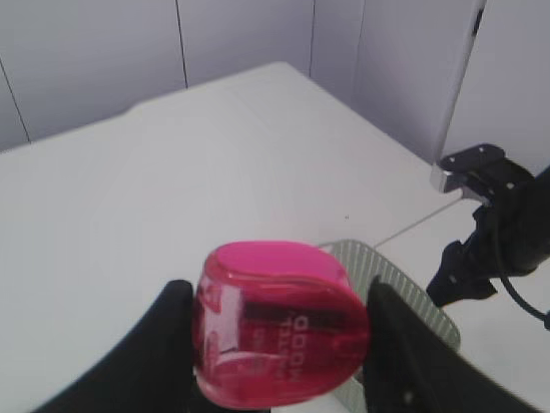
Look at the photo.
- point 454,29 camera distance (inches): 36.2
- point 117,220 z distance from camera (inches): 32.9
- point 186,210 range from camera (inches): 33.6
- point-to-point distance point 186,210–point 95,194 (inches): 6.7
